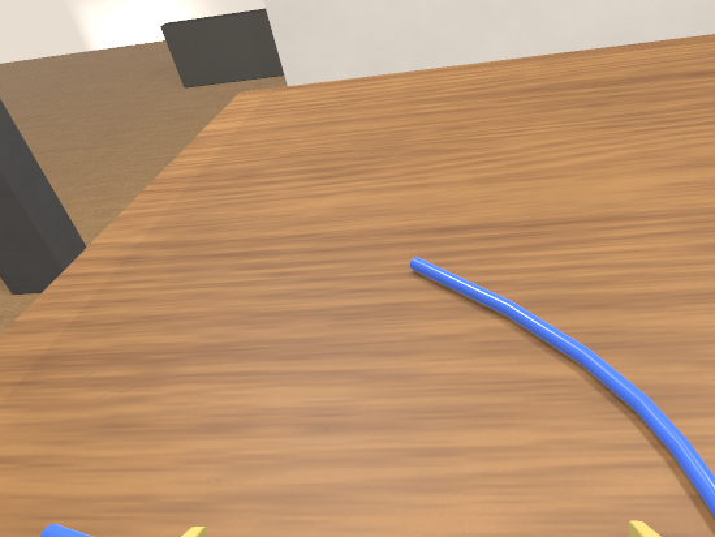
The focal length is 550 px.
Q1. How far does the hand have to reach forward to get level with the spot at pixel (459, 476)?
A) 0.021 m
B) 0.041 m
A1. A

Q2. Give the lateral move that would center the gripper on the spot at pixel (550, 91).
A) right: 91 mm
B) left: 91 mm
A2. A

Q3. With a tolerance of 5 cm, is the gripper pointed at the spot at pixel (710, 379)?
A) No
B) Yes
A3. A

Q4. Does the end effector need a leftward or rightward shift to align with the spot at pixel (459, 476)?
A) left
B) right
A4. B

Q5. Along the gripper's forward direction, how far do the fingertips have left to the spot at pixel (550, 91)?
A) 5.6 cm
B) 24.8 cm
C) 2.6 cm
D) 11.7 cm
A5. B

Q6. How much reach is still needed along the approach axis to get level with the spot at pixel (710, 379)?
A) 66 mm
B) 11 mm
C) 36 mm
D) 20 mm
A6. C

